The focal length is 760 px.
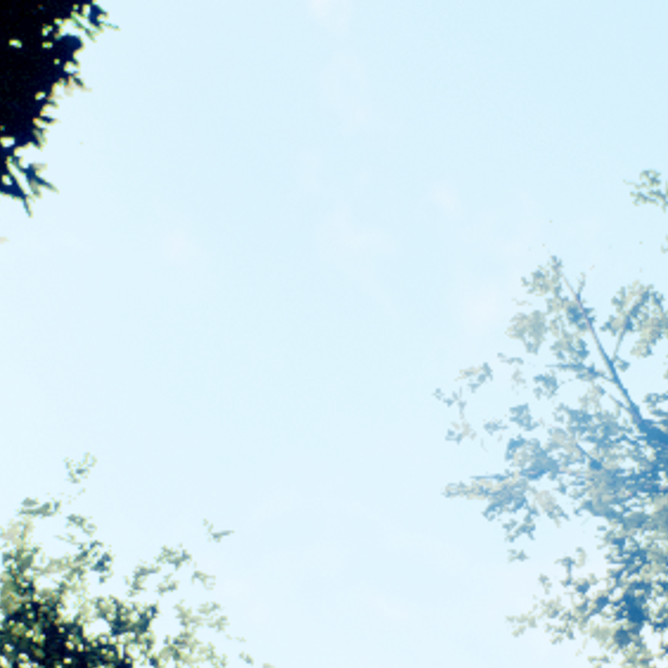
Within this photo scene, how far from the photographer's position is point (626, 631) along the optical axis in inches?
825

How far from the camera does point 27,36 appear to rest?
14323 mm

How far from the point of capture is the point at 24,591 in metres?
34.3

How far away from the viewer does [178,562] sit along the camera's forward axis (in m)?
32.6

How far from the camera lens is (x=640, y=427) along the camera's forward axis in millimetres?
17716

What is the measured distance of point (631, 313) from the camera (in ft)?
60.7
